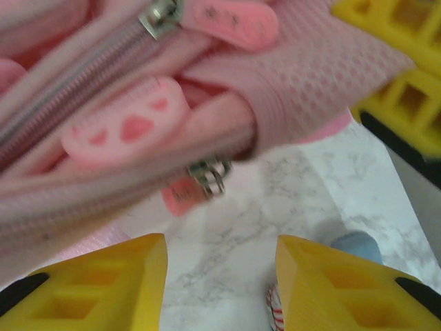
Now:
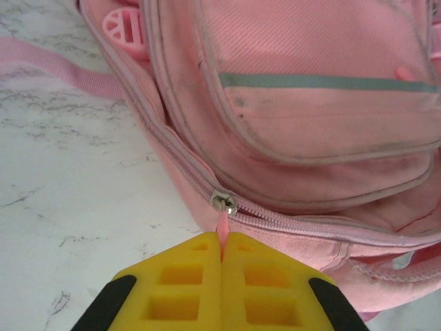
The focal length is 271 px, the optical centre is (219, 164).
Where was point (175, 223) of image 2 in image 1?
out of view
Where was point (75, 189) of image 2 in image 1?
out of view
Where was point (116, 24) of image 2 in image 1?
out of view
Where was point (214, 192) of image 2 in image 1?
moved
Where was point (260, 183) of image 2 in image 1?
out of view
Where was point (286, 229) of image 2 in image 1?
out of view
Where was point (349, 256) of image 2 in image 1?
out of view
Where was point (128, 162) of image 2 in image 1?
out of view
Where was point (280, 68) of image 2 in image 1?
out of view
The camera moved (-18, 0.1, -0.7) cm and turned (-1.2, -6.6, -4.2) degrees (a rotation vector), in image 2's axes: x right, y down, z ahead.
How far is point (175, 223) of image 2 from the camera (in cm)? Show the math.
Match in image 1: out of view, so can't triangulate
Estimated depth ≈ 20.1 cm
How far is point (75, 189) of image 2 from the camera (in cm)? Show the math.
Match in image 1: out of view, so can't triangulate
Estimated depth ≈ 18.6 cm
